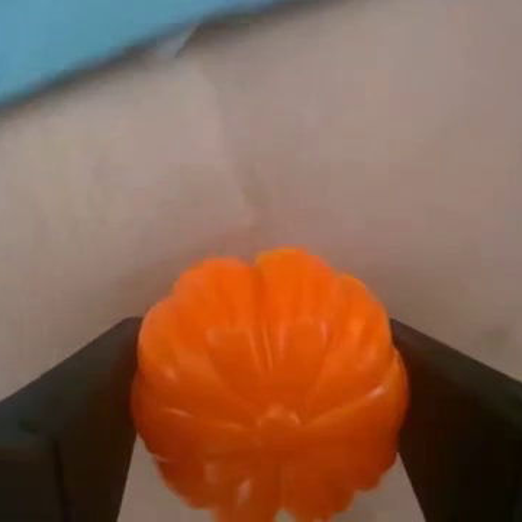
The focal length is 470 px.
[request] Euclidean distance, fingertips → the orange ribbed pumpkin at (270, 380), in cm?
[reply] 3.4 cm.
